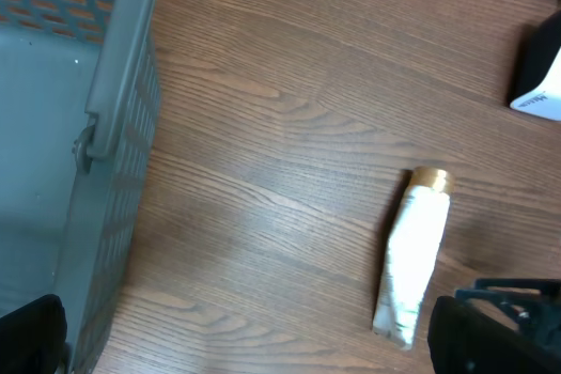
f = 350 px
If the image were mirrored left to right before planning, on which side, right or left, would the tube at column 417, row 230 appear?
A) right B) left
B

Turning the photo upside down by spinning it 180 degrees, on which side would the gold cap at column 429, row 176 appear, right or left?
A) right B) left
B

